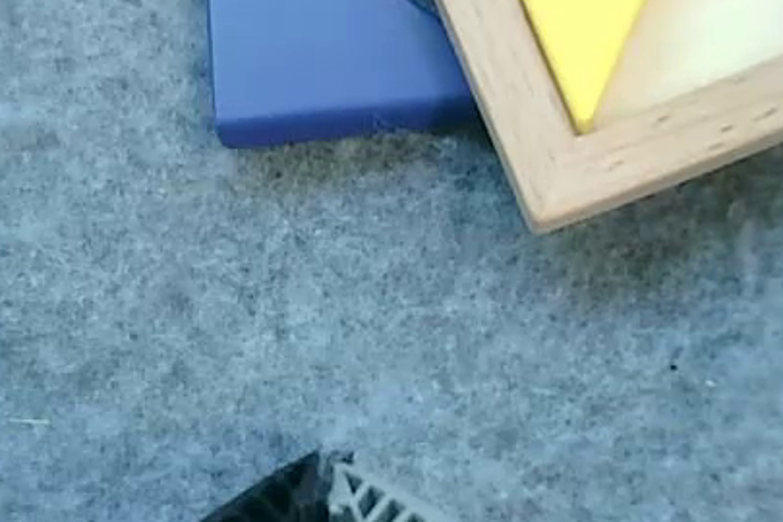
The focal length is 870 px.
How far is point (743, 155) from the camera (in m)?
0.118
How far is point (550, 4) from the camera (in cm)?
12.1
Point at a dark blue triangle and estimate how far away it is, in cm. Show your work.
Position in the image: (312, 31)
Edge pixels: (208, 18), (418, 3)
Apparent size = √((418 − 208)² + (18 − 3)²) = 211 px
True size ≈ 3.2 cm
Distance from the camera = focal length × true size ÷ apparent size = 870 × 3.2 ÷ 211 = 13.2 cm
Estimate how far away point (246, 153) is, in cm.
14.0
